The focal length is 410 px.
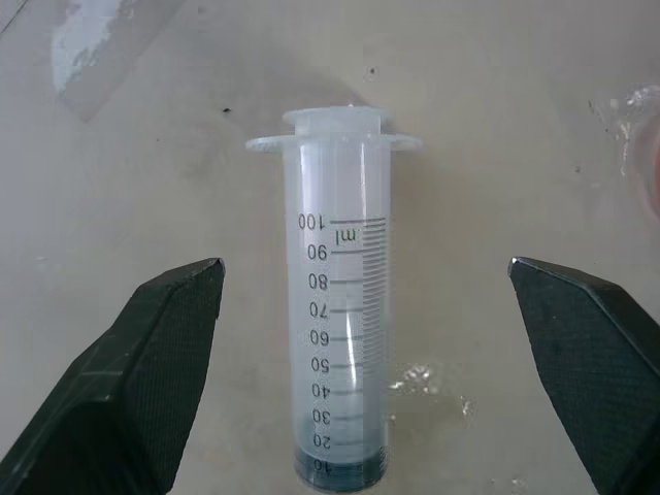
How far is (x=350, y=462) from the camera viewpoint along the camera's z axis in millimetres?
118

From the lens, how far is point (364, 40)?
133 millimetres

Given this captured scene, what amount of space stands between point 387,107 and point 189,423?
0.109 m

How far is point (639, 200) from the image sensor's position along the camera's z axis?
0.486ft

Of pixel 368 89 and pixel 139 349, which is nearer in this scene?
pixel 139 349

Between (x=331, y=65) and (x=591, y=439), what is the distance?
12.2cm

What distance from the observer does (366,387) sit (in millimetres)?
118

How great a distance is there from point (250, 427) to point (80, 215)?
9.3 centimetres

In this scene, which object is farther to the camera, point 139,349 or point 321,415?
point 321,415

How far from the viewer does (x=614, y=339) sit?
6.5 cm

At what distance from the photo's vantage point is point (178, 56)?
13.4cm

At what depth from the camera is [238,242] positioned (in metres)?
0.138

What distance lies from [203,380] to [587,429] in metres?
0.071

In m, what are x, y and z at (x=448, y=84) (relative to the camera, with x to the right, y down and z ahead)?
(0.039, -0.055, 0.136)

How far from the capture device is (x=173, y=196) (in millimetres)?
138

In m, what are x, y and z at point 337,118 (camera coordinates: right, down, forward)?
(0.002, -0.037, 0.115)

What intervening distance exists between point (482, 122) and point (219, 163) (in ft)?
0.294

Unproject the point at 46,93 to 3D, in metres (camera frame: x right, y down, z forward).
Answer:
(-0.094, -0.051, 0.134)

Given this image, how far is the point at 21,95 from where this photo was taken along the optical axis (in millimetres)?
134

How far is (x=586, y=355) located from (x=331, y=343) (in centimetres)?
6.3

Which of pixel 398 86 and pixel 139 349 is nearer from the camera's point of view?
pixel 139 349
